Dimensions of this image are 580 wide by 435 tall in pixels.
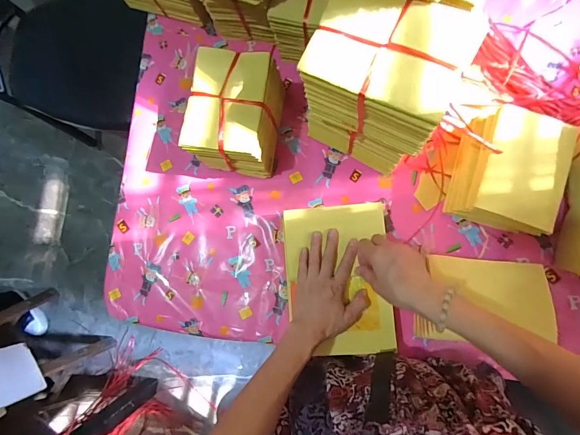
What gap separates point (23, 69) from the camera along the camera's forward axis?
3.549ft

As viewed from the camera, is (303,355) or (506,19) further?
(506,19)

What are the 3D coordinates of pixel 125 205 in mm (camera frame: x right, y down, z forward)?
(-308, -23, 618)

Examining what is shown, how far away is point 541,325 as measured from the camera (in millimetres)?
451

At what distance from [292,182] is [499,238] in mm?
362

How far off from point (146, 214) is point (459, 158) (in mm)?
565

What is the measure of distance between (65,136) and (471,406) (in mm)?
1676

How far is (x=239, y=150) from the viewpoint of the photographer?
1.617ft

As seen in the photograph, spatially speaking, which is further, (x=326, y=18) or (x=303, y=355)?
(x=303, y=355)

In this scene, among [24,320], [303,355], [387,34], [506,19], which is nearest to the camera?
[387,34]

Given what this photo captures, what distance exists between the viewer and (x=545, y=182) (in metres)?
0.468

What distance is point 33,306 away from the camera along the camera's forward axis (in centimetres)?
130.7

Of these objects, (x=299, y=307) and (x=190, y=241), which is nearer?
(x=299, y=307)

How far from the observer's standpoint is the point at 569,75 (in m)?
0.570

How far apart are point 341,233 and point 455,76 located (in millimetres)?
274

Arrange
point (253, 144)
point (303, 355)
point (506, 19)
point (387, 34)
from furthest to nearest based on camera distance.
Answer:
point (506, 19) > point (253, 144) > point (303, 355) > point (387, 34)

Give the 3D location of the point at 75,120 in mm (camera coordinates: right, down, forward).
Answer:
(-839, -379, 1290)

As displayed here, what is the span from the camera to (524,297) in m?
0.469

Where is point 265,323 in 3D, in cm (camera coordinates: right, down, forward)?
(-4.3, 18.6, 57.9)

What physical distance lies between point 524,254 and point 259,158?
1.511ft

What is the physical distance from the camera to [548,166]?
0.470 m

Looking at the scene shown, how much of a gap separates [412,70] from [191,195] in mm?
425

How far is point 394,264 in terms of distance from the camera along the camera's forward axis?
42.1 centimetres
